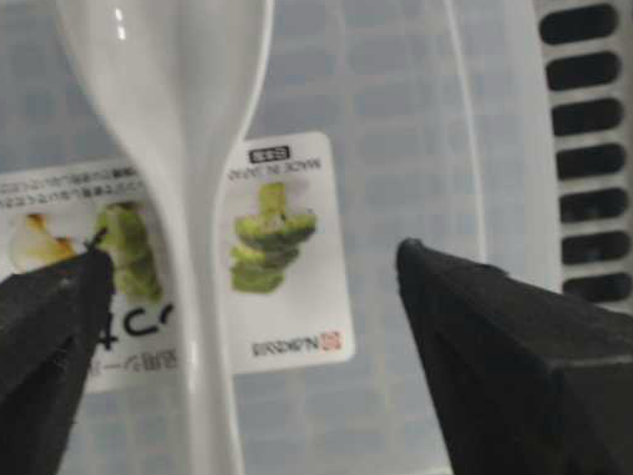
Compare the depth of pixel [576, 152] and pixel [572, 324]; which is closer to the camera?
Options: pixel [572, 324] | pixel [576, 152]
pixel [572, 324]
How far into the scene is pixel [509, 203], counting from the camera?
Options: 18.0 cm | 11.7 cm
18.0 cm
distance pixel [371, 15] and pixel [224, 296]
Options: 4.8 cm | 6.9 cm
6.9 cm
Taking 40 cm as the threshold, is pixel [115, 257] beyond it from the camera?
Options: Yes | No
No
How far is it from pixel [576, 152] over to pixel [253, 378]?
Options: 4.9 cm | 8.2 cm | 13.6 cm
13.6 cm
